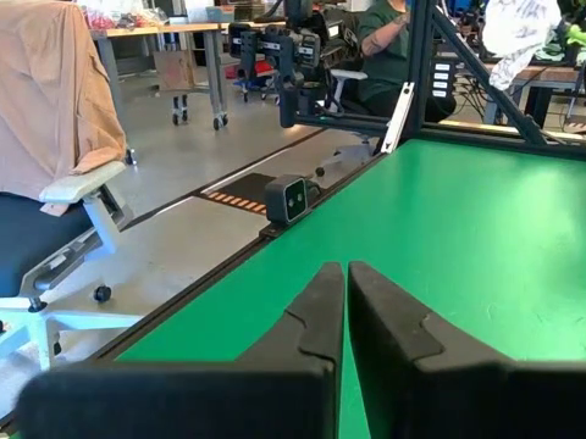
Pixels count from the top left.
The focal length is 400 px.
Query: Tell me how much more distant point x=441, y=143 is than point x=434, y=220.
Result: 0.267 m
